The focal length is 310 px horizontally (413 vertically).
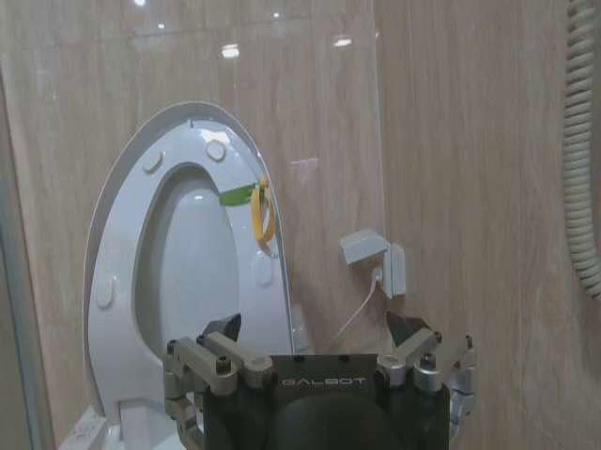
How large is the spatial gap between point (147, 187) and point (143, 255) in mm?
103

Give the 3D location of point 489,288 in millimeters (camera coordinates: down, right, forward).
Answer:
(69, 281, 455)

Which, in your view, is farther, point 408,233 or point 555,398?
point 408,233

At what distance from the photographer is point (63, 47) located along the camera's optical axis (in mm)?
871

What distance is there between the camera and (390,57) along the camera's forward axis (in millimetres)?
797

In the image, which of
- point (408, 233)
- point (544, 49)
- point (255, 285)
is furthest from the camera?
point (408, 233)

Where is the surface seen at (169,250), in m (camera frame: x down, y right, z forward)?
(0.036, -0.280, 0.636)

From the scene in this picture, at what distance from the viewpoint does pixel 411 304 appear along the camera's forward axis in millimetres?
766

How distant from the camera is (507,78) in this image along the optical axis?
396mm

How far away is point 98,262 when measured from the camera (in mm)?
578

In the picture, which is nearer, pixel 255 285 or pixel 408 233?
pixel 255 285

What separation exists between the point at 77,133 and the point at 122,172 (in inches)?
16.41

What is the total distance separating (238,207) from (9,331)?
0.811 metres

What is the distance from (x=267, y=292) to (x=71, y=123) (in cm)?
76.2

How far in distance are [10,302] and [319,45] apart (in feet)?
3.453

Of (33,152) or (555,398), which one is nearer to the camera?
(555,398)

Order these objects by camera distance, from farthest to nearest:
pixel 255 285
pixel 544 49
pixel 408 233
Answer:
pixel 408 233 > pixel 255 285 > pixel 544 49

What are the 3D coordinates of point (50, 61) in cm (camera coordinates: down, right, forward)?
(-36.0, -73.0, 87.3)

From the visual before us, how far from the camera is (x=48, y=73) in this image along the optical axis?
2.871 ft

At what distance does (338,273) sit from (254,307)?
42.9 centimetres

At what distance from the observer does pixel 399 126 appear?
2.501 feet

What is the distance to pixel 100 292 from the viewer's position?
56.4 cm

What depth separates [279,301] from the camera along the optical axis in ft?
1.816
